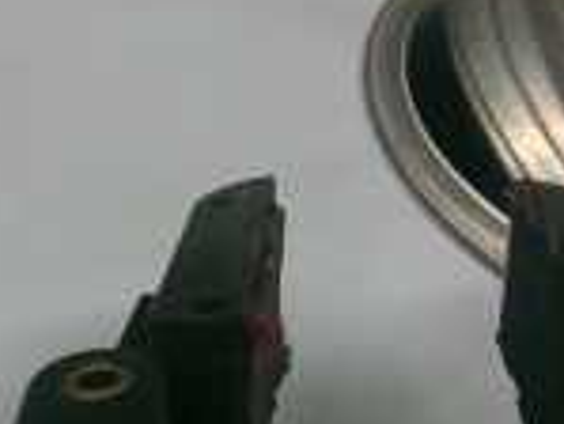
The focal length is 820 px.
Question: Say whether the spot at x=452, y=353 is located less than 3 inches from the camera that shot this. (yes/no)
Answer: no

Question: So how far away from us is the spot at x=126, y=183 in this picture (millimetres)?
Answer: Roughly 162 millimetres from the viewpoint.

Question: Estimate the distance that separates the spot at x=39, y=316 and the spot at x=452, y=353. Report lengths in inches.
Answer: I get 2.8 inches.

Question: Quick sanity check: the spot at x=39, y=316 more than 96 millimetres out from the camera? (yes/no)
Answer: yes

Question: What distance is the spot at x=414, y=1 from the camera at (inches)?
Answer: Somewhere near 8.0 inches.

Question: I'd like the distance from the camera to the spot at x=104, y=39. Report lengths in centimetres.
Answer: That's 19.3 centimetres.

